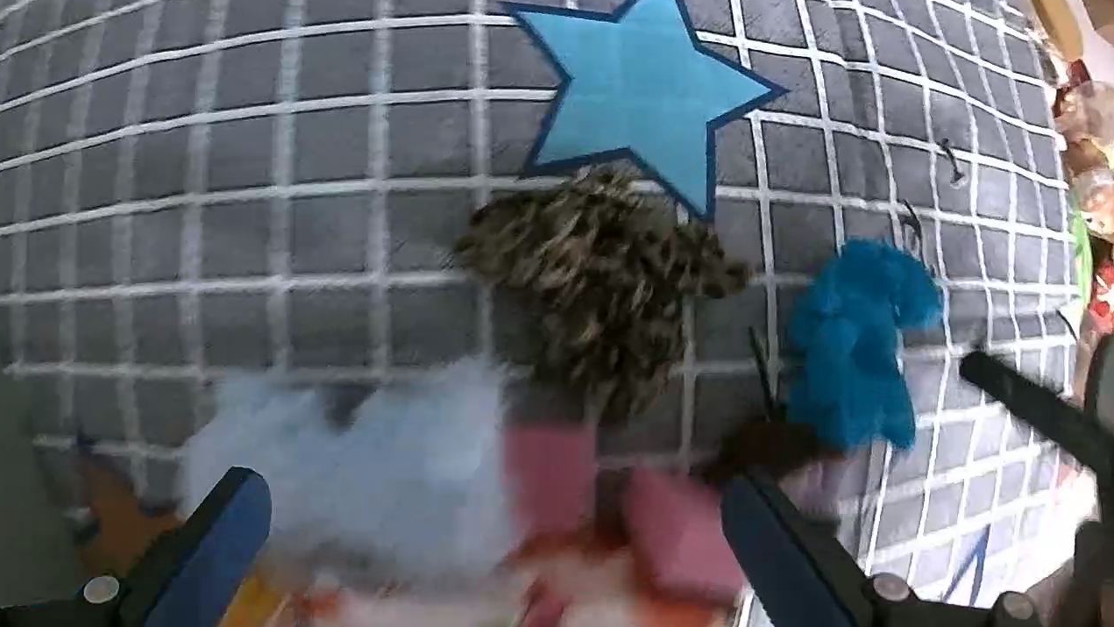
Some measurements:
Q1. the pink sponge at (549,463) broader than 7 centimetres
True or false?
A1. False

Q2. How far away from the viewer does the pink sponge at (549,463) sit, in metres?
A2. 0.231 metres

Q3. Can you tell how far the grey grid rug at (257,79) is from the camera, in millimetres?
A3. 225 millimetres

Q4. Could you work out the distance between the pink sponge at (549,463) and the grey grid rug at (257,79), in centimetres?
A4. 22.8 centimetres

